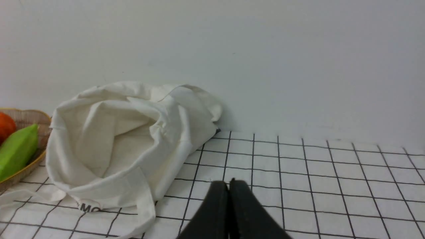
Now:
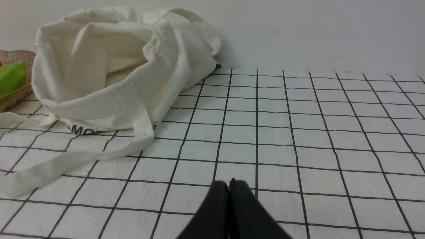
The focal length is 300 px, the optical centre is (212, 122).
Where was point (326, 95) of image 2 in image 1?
[316, 167]
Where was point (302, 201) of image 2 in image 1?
out of view
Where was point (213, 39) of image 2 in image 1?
[214, 107]
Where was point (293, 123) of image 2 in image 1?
[284, 202]
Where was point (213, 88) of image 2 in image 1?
[212, 155]
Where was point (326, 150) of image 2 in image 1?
[313, 235]
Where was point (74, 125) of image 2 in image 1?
[83, 203]
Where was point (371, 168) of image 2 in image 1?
out of view
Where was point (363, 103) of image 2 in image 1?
[349, 179]
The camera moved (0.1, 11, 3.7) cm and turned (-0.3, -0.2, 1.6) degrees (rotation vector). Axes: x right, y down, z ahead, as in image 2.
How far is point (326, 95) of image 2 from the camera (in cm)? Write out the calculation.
Same point in image 1: (316, 167)
Lens distortion: small
Without the rotation = (316, 167) rotated by (0.3, 0.2, -1.6) degrees = (318, 163)
Parallax in y = 163 - 95 = 68 px
Pixels from centre = 163 - 122 = 41 px
Depth = (focal length × move down - pixels from centre × move ahead) / parallax = (300 × 11 - 41 × 3.7) / 68 = (3300 - 151.7) / 68 = 3148.3 / 68 = 46.3 cm
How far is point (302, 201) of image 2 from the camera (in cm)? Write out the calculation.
Same point in image 1: out of view, so can't triangulate
Estimated depth ≈ 29.1 cm
